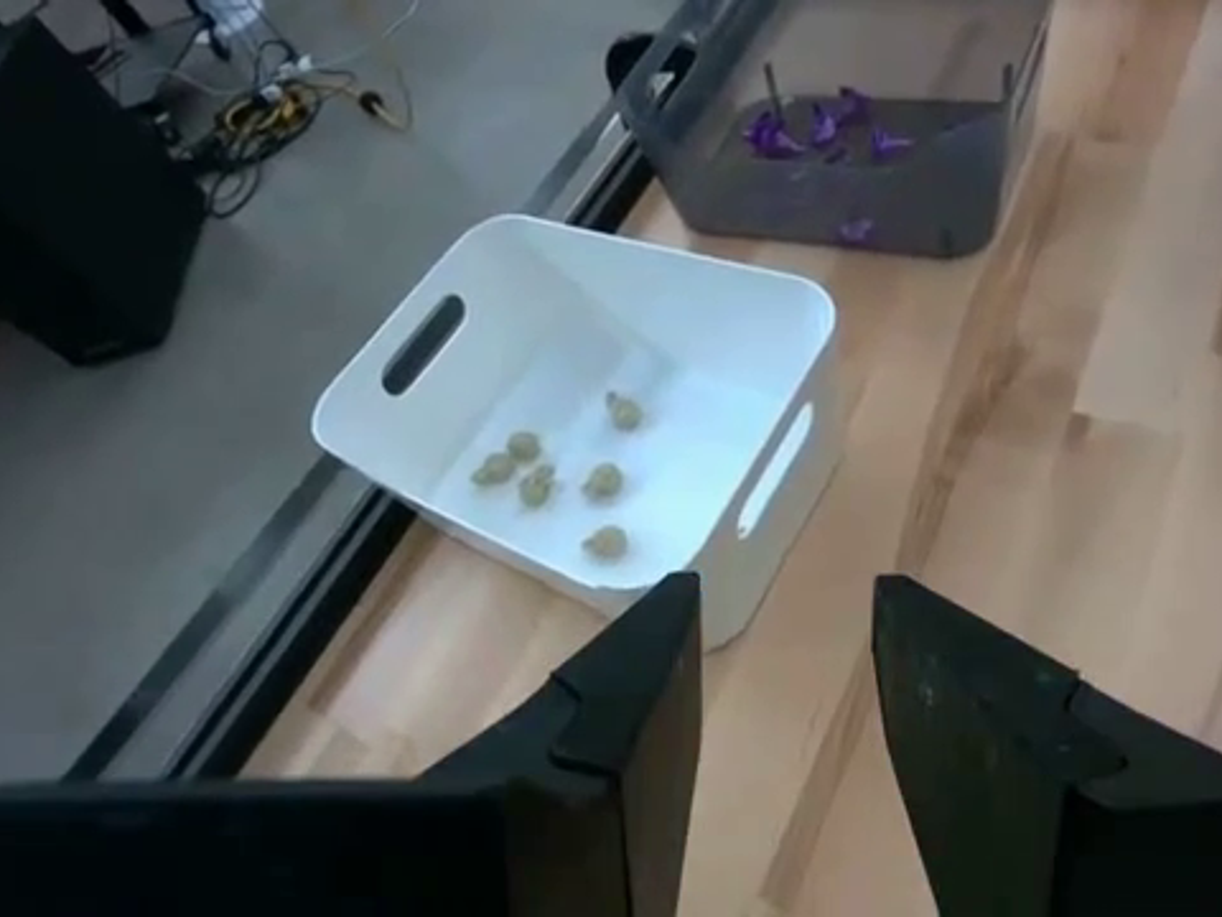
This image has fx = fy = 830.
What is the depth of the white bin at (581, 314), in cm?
37.4
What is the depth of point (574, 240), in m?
0.369
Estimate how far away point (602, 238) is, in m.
0.358
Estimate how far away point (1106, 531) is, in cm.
31.2
